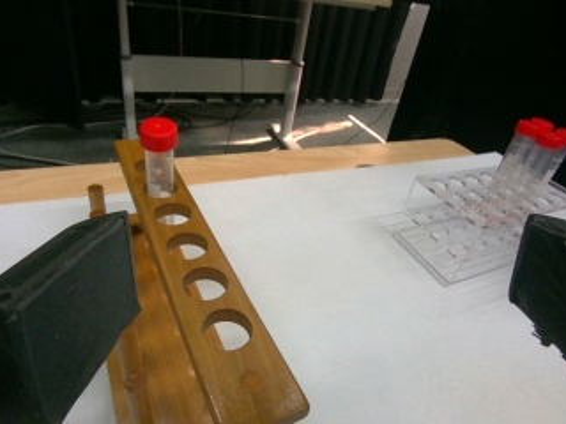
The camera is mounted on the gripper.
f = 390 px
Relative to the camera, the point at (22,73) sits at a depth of 152 cm.
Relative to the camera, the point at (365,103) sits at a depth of 267 cm.
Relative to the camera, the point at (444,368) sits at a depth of 27 cm.
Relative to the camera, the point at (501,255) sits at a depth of 40 cm.
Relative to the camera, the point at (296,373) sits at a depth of 25 cm.
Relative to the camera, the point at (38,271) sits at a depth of 6 cm.
